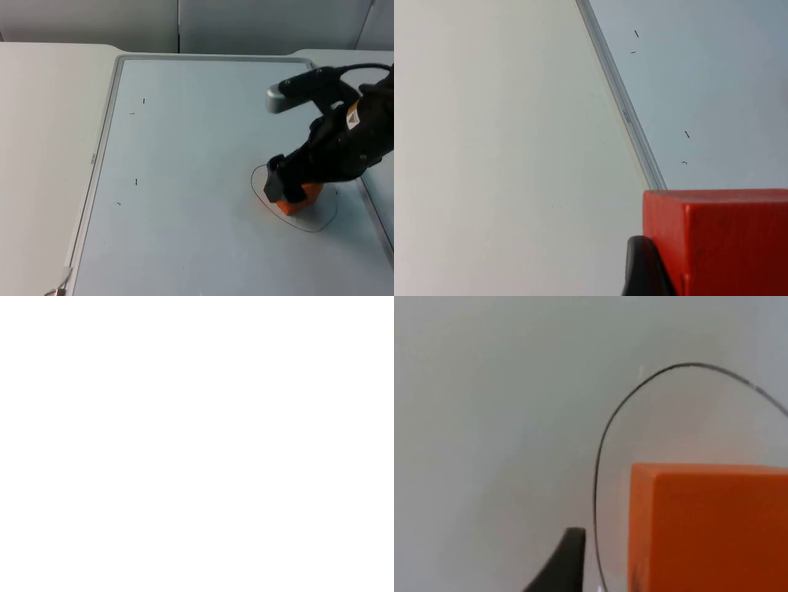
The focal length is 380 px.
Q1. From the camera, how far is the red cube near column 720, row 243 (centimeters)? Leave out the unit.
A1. 9.3

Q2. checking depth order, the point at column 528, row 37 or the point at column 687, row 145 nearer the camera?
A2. point at column 687, row 145

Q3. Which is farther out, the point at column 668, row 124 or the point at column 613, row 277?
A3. point at column 668, row 124

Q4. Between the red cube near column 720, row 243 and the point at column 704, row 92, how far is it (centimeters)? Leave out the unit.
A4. 45.7

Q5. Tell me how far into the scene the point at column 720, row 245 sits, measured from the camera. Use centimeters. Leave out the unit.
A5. 9.3

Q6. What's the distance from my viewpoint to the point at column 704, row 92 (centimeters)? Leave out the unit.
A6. 52.1

